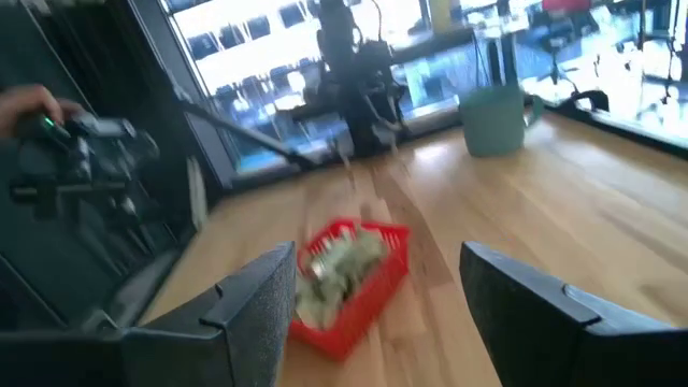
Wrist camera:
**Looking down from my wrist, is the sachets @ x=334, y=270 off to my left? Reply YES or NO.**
YES.

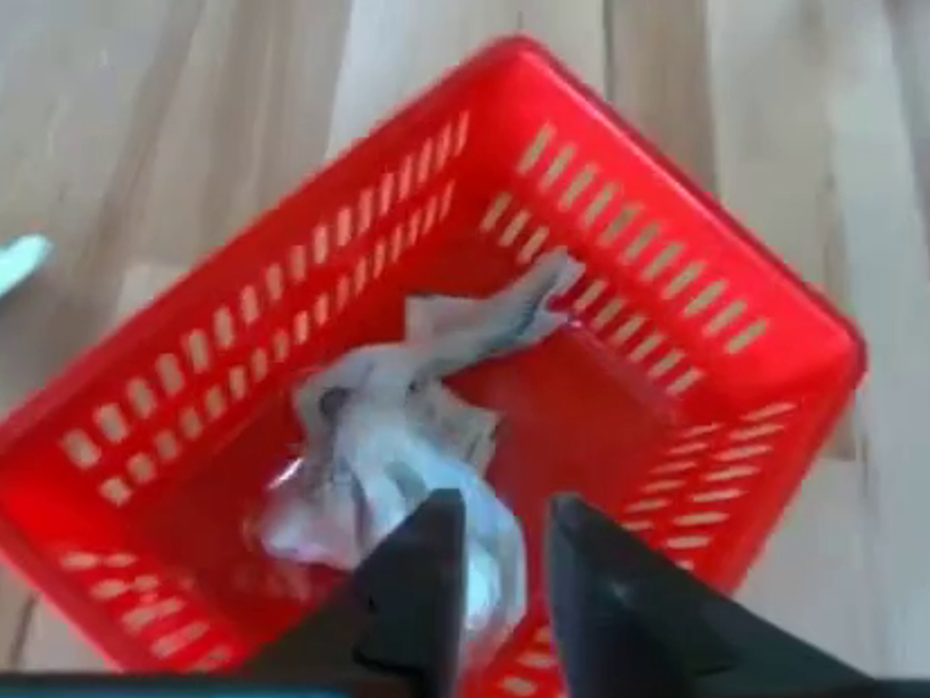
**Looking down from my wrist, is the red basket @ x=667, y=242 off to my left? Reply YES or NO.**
NO.

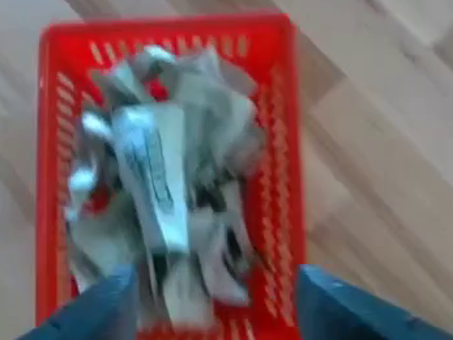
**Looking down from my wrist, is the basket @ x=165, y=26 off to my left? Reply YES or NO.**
YES.

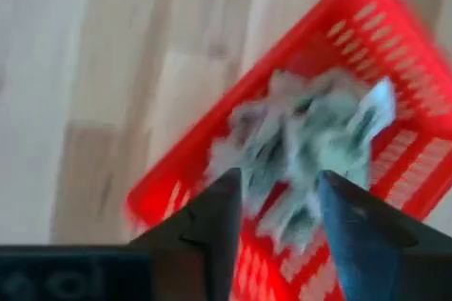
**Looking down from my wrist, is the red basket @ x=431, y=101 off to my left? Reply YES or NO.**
NO.

